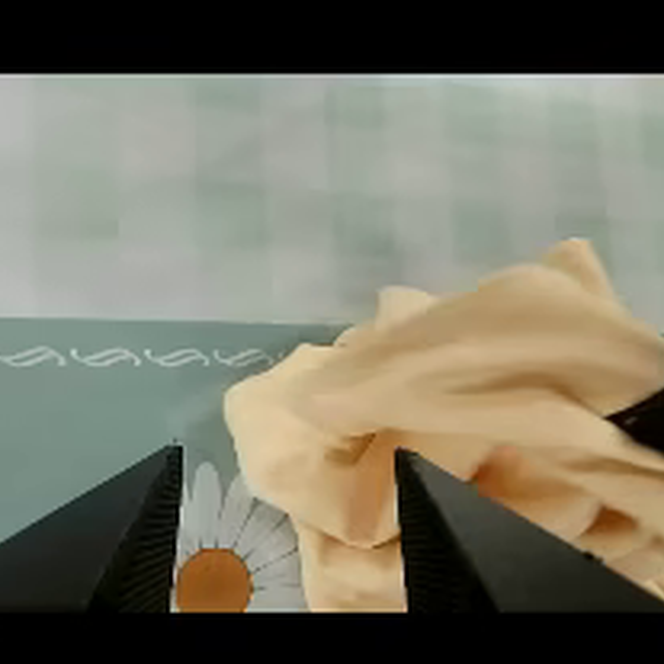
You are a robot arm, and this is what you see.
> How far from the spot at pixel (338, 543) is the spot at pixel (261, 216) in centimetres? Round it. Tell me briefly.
Somewhere around 17 cm.
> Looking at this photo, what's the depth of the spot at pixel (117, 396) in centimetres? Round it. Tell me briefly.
36 cm, roughly.
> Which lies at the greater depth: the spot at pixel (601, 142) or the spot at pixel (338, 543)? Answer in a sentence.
The spot at pixel (601, 142) is more distant.
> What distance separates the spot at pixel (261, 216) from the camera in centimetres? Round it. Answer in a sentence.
It's about 41 cm away.
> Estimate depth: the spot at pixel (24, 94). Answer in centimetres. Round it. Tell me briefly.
Looks like 37 cm.
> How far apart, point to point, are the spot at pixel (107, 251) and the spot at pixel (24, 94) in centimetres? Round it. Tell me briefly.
Somewhere around 9 cm.
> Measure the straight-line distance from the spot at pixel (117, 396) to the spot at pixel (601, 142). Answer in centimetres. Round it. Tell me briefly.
~35 cm
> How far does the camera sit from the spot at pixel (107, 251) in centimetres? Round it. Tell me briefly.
Roughly 37 cm.
